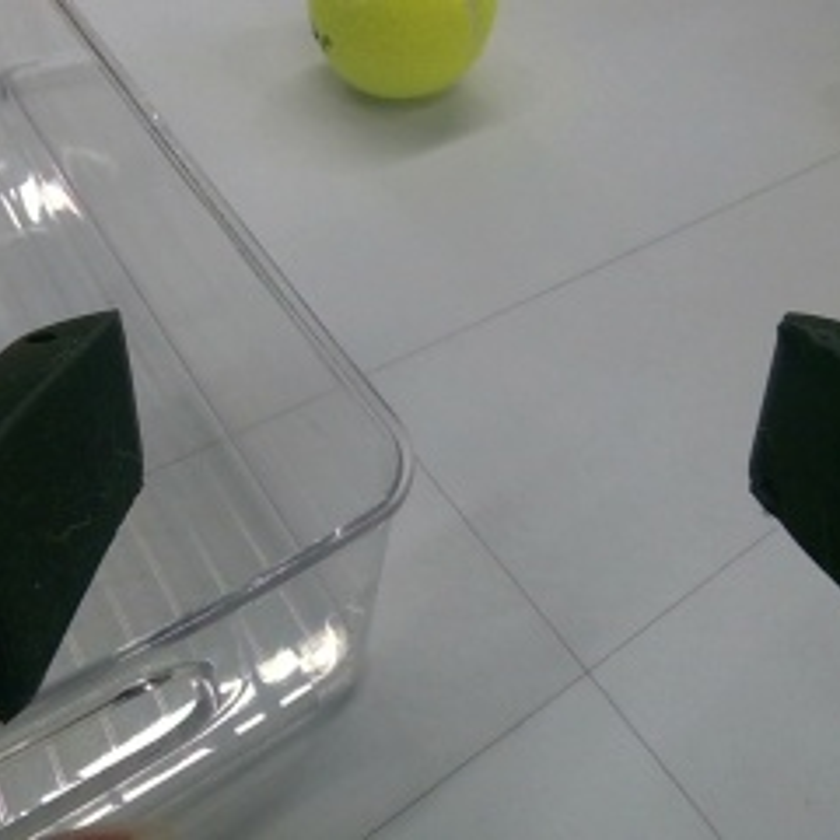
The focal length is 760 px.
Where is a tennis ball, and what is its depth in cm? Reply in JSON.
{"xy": [400, 43], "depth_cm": 24.6}
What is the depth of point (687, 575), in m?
0.176
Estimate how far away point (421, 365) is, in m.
0.206
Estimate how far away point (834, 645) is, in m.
0.169
